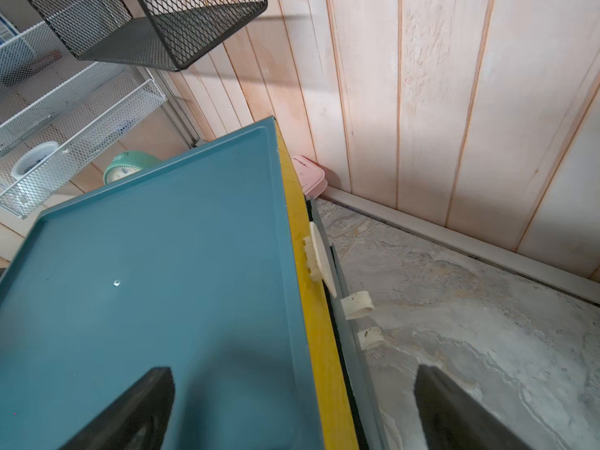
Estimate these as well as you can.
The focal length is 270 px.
does the camera sit more than 8in from the spot at (313, 55) yes
Relative to the spot at (141, 192), how far back does the spot at (95, 168) sit? 15.3in
How much deeper does the spot at (414, 212) sit in the image than the spot at (571, 15)? 8.6in
Quick check: how far is the spot at (313, 55) from the spot at (414, 212)? 9.8in
Which object lies further away from the lens, the spot at (462, 73) or the spot at (133, 276)? the spot at (462, 73)
